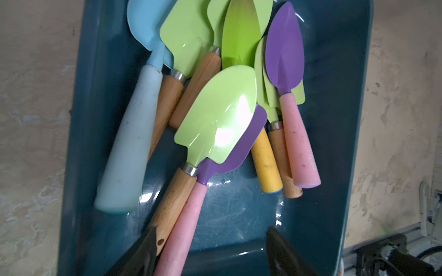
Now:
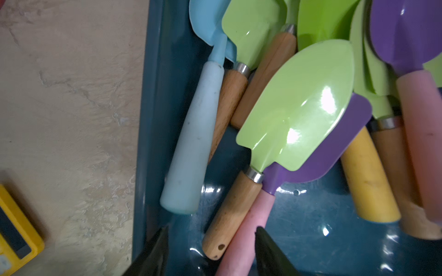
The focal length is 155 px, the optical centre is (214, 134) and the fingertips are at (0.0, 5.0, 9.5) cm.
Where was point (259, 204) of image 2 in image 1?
[195, 195]
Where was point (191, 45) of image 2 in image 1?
[128, 46]
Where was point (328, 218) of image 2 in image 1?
[245, 197]
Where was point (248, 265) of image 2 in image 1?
[186, 251]
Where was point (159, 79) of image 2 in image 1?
[95, 75]
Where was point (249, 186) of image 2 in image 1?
[186, 180]
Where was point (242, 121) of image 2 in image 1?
[179, 123]
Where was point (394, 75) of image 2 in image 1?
[278, 94]
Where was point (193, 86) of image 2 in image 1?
[129, 86]
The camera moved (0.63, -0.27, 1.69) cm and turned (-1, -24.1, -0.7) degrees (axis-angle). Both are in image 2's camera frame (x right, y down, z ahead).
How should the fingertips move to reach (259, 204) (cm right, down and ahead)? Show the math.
Match in image 1: (195, 195)
Lens distortion: small
Corrected for the turn = (195, 195) rotated by (1, 24.1, 0.7) degrees = (261, 194)
Disparity in y = 194 − 204 = -10 px
Pixels from centre = 194 − 134 = 60 px
Depth = (focal length × move down − pixels from centre × move ahead) / disparity = (155 × (-0.27) − 60 × 1.69) / (-10) = (-41.85 − 101.4) / (-10) = -143.25 / (-10) = 14.3 cm
Right of the camera ≈ 4.2 cm
Down from the camera ≈ 6.2 cm
Offset = (right, down, depth) − fingertips = (4.2, 6.2, 14.3) − (0.0, 5.0, 9.5) = (4.2, 1.2, 4.8) cm
Is that point where the fingertips would close? no
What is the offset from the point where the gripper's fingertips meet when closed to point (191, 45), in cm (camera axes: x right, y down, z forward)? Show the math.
Match in image 1: (128, 46)
Lens distortion: small, but non-square pixels can throw off triangulation
Depth ≈ 11.8 cm
Right of the camera ≈ -1.7 cm
Down from the camera ≈ -6.3 cm
Offset = (right, down, depth) − fingertips = (-1.7, -6.3, 11.8) − (0.0, 5.0, 9.5) = (-1.7, -11.3, 2.3) cm
Is that point where the fingertips would close? no
